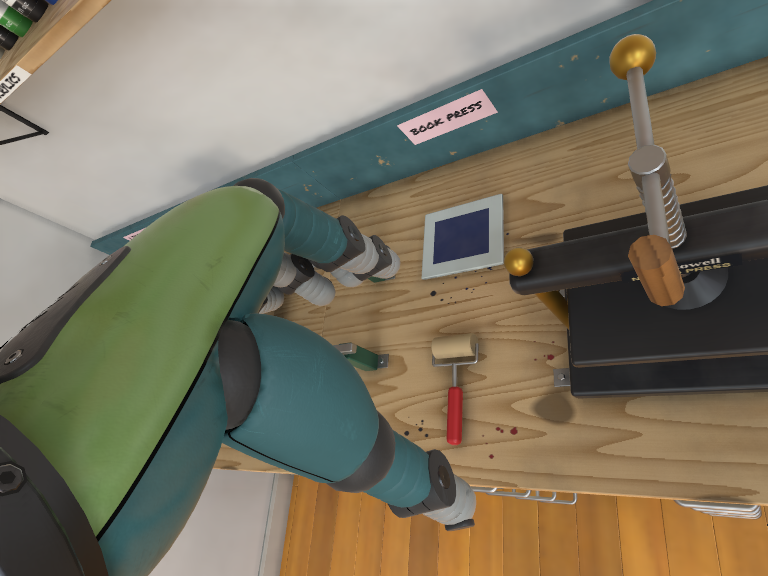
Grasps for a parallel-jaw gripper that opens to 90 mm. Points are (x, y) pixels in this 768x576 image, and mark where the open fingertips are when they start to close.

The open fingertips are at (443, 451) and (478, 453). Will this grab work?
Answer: No

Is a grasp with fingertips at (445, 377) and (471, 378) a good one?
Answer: Yes

